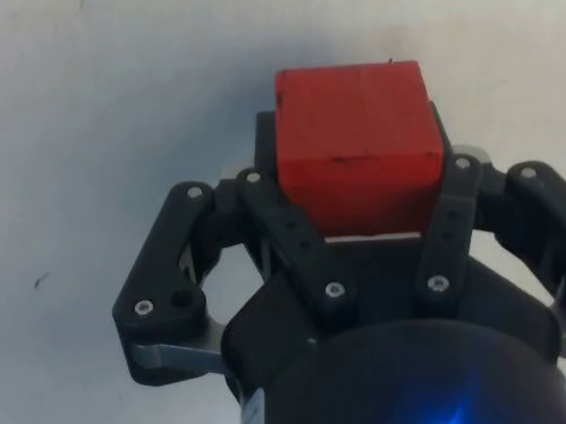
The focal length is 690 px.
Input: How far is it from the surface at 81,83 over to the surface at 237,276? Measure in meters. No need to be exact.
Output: Approx. 0.14 m
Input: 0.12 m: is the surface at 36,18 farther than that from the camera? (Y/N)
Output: Y
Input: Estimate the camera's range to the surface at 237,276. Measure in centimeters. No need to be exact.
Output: Approx. 38 cm
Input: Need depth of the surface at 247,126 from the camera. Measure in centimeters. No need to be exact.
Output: Approx. 31 cm
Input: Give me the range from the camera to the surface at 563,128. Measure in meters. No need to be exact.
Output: Approx. 0.33 m
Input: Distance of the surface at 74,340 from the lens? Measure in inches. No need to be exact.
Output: Approx. 16 in
